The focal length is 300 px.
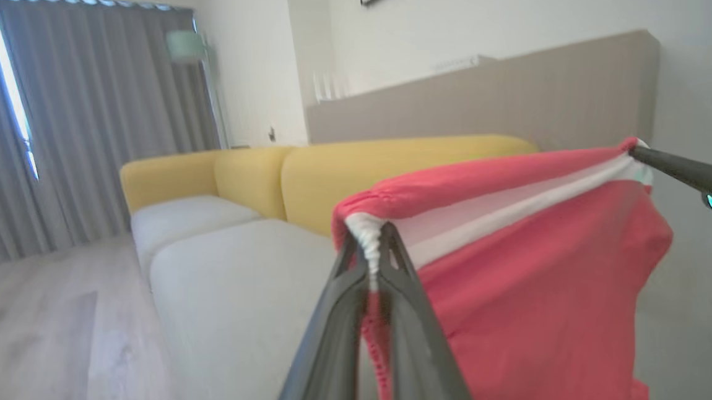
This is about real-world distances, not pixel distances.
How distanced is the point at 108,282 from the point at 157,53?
225.4 centimetres

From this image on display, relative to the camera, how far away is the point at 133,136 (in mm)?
2887

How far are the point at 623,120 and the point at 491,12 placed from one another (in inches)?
27.16

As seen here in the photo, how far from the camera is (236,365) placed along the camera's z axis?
538mm

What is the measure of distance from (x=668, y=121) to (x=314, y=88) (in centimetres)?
157.0

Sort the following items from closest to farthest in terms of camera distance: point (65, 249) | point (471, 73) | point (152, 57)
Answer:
point (471, 73) → point (65, 249) → point (152, 57)

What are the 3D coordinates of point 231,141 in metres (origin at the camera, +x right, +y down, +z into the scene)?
(-1.202, -0.568, 2.988)

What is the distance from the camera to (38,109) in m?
2.466

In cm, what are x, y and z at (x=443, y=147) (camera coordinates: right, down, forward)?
(23.4, -14.0, 80.1)

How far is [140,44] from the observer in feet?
9.370

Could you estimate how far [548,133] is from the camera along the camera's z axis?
802 mm

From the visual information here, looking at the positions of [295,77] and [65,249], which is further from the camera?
[65,249]

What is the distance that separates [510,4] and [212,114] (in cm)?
307.3

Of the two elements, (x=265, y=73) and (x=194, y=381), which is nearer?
(x=194, y=381)

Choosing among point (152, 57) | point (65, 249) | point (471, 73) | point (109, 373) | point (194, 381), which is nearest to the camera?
point (194, 381)

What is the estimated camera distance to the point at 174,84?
306.2cm

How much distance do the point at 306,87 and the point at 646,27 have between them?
1.483m

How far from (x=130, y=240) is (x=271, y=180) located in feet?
6.058

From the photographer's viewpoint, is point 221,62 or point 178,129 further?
point 178,129

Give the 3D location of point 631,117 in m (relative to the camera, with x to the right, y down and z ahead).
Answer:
(0.635, -0.191, 0.652)

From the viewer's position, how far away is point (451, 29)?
124.7 cm

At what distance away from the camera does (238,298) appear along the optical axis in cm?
74.5

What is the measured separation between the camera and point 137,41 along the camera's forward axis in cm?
283.8
